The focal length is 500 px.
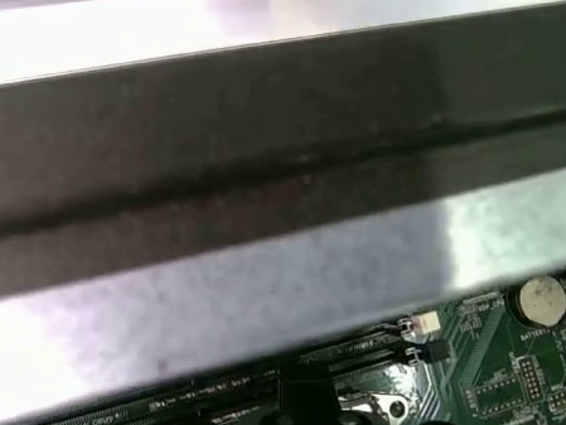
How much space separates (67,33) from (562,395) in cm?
24.0

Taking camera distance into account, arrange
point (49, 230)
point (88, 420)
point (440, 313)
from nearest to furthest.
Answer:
point (49, 230) < point (88, 420) < point (440, 313)

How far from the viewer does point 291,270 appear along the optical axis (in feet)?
0.100

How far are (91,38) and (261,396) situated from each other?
0.153 metres

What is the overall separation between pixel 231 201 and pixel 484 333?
18.6 cm

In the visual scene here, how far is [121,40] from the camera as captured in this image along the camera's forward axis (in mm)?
200

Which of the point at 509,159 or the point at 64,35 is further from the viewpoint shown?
the point at 64,35

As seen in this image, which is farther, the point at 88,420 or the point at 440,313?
the point at 440,313

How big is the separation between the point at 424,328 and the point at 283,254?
5.95 inches

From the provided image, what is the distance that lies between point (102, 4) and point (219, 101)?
0.202 metres

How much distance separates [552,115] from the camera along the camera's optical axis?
35mm

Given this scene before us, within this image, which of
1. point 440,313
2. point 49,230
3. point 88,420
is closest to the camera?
point 49,230

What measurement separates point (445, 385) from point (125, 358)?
180 millimetres

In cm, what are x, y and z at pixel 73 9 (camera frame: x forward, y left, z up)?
(19.9, 8.6, 8.3)

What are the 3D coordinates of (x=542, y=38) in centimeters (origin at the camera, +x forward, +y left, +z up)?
(3.4, -1.8, 1.2)

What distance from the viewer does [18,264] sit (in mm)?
27

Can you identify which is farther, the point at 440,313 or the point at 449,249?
the point at 440,313

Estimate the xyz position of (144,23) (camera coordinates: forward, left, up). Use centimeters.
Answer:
(20.3, 5.8, 7.9)

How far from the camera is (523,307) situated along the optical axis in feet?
0.622

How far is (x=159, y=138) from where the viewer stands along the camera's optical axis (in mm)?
29

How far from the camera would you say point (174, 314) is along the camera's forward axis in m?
0.029

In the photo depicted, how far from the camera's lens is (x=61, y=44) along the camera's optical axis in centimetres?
19.5

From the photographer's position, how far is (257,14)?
0.213 metres
